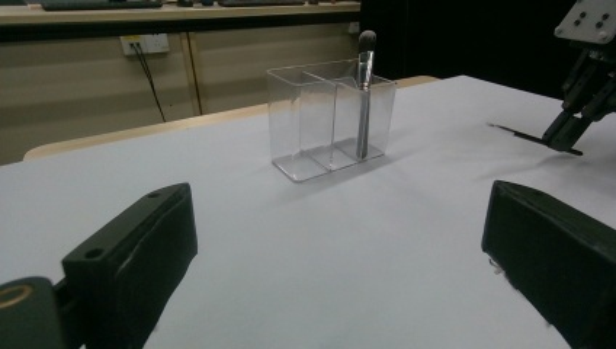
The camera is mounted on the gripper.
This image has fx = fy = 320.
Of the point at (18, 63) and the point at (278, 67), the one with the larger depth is the point at (278, 67).
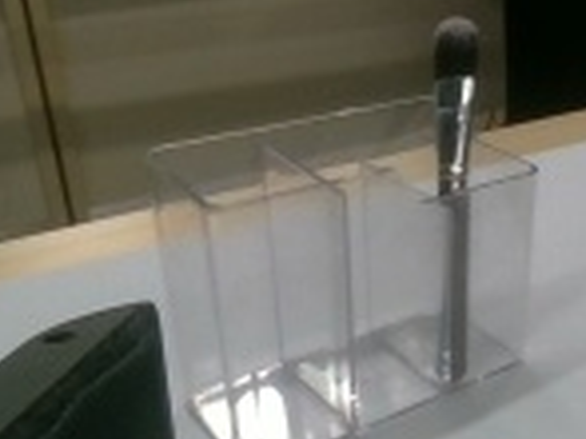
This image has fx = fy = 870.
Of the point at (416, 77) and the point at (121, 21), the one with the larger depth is the point at (416, 77).
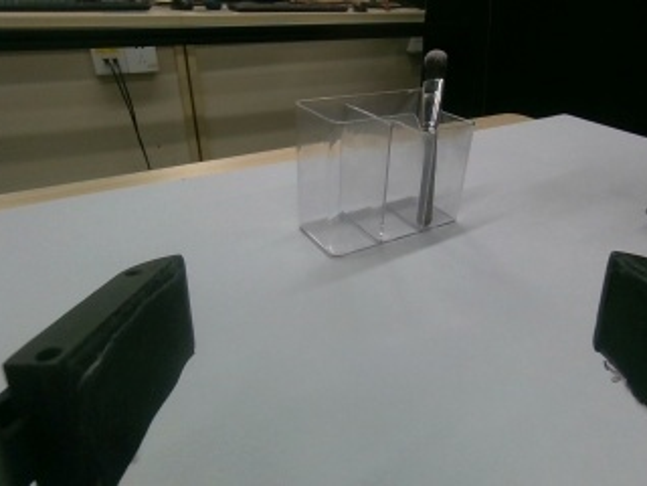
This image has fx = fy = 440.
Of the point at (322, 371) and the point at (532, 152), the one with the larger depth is the point at (532, 152).
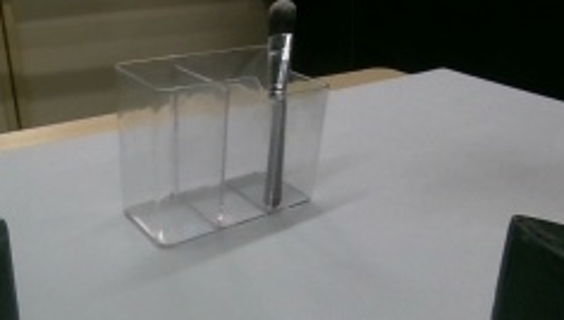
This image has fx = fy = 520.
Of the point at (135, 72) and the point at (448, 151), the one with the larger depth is the point at (448, 151).
